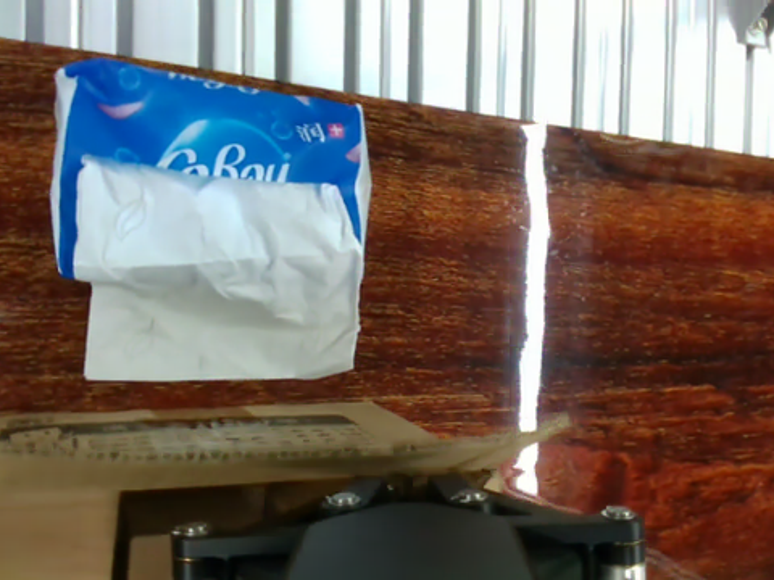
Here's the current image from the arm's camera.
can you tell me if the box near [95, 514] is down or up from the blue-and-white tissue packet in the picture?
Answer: down
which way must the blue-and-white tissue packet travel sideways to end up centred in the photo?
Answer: right
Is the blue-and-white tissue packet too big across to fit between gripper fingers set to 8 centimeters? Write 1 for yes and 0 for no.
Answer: 1
